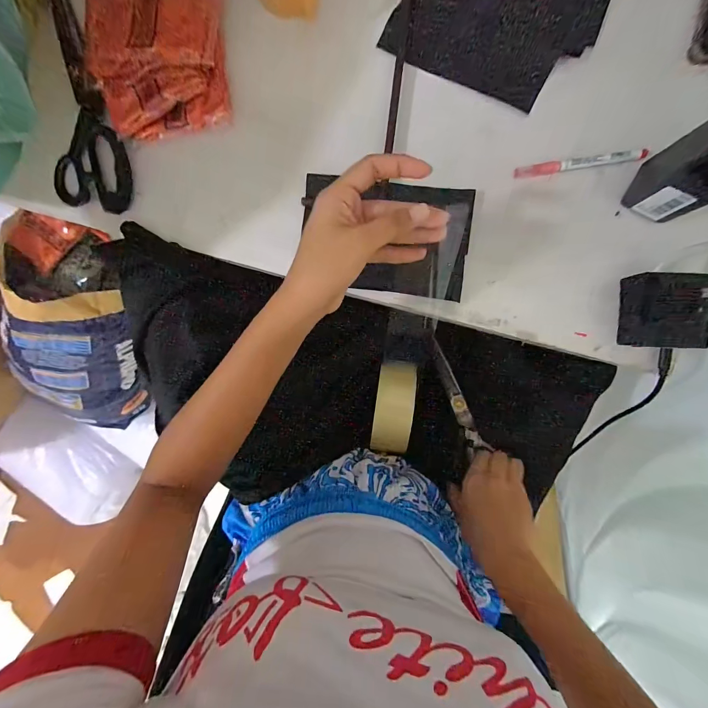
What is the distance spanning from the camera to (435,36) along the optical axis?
0.35m

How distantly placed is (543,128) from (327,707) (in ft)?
1.71

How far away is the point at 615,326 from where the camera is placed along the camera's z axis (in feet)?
1.22

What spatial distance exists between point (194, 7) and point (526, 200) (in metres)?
0.41

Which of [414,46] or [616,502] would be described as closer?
[414,46]

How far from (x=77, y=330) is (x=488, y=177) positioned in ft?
2.75

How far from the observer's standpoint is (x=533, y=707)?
0.18m

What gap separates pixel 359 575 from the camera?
0.28 meters

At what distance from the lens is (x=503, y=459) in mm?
383

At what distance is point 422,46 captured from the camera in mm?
362

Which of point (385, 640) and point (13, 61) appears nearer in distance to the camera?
point (385, 640)

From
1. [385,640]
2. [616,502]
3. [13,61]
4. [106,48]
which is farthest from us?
[616,502]

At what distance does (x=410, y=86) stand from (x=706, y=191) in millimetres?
311

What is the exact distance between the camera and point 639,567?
504 mm

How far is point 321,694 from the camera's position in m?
0.16

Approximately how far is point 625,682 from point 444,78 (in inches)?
24.02

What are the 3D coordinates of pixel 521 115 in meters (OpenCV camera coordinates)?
(0.189, -0.270, 0.375)

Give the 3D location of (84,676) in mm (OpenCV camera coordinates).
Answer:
(-131, 156, 160)

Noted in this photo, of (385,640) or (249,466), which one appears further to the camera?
(249,466)

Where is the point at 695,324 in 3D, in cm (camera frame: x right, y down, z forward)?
(34.6, -3.0, 33.5)

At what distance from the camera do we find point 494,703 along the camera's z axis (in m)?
0.18

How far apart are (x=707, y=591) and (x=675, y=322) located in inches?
14.23

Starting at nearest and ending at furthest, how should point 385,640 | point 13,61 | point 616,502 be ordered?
point 385,640, point 13,61, point 616,502
